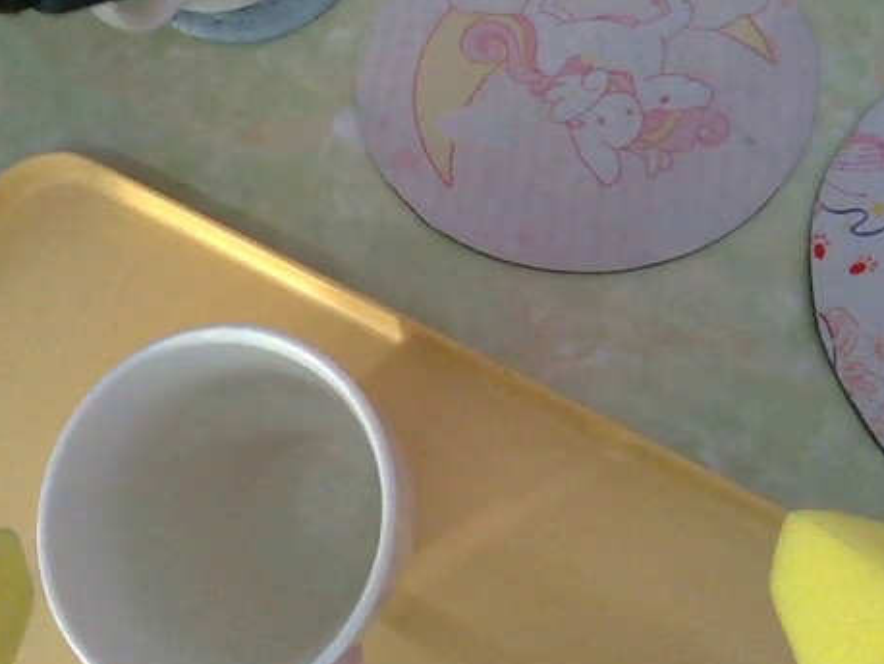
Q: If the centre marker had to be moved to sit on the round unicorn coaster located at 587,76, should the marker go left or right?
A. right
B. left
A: A. right
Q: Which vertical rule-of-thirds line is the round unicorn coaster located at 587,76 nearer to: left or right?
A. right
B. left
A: A. right
